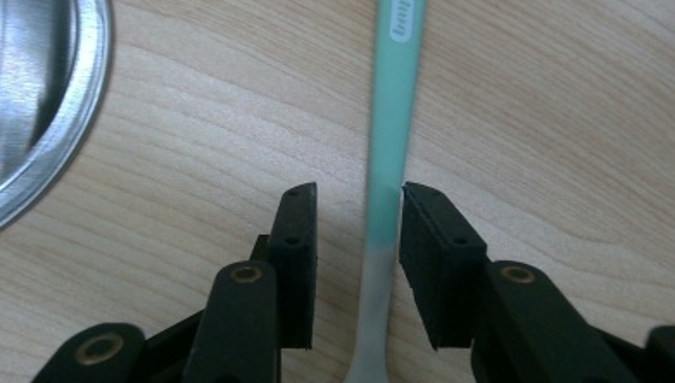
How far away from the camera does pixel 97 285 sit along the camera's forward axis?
0.11 meters

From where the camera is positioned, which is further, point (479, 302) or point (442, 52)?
point (442, 52)

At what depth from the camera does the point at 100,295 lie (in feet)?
0.37

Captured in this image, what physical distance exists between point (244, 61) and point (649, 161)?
13.8 centimetres

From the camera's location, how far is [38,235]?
0.12 m

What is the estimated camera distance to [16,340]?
4.39 inches

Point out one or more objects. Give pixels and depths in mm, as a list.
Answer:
- mint-green handled utensil (392, 113): 119 mm

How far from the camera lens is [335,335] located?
0.12 meters

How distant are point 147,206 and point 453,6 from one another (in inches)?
4.76

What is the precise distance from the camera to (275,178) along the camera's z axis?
0.12 m

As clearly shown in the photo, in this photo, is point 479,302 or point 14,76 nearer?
point 479,302

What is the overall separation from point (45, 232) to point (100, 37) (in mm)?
65

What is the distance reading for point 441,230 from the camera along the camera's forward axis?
0.08 m

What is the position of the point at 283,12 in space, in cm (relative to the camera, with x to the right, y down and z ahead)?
(-1.8, -6.0, 12.5)

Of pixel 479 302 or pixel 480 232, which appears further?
pixel 480 232

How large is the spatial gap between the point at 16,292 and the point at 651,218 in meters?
0.20

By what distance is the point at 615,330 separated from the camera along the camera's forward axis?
11.9cm

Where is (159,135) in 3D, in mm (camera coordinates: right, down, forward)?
(-58, -18, 120)
